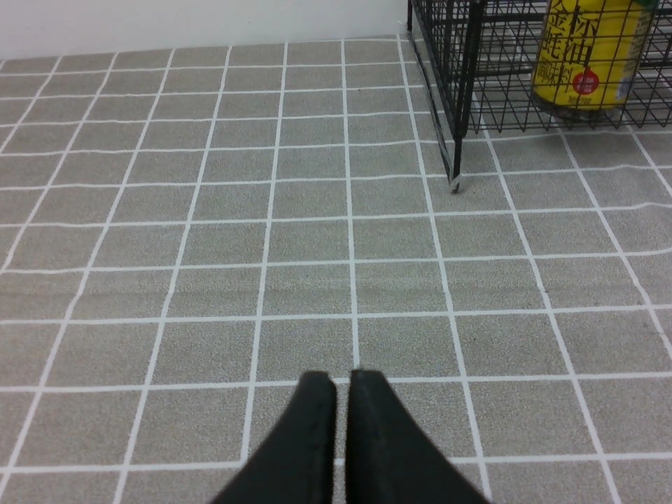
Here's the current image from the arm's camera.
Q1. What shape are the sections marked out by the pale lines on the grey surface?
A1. Four-sided, like squares

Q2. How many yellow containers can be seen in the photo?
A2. One

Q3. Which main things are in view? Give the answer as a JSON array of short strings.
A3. ["grey surface with a white grid", "black wire mesh basket", "yellow container", "dark gripper fingers"]

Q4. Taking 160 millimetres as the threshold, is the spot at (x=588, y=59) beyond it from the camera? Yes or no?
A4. yes

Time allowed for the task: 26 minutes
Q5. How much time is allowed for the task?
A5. The time allowed for the task is 26 minutes.

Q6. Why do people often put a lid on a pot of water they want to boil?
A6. A lid keeps the heat in, so the water boils sooner.

